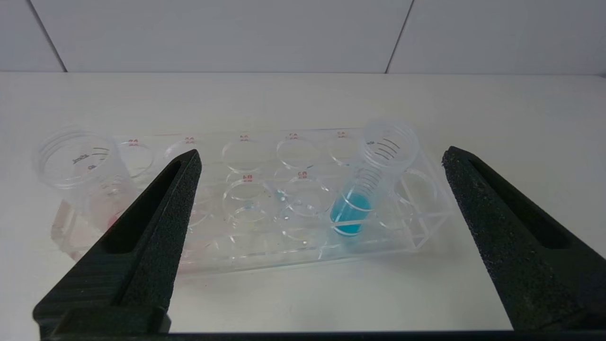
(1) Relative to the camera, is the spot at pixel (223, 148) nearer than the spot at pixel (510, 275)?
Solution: Nope.
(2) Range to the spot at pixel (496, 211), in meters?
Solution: About 0.085 meters.
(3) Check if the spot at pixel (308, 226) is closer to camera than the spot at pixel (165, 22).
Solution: Yep.
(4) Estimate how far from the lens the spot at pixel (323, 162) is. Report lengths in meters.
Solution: Maybe 0.320 meters.
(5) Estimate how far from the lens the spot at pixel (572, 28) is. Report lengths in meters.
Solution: Approximately 0.436 meters.
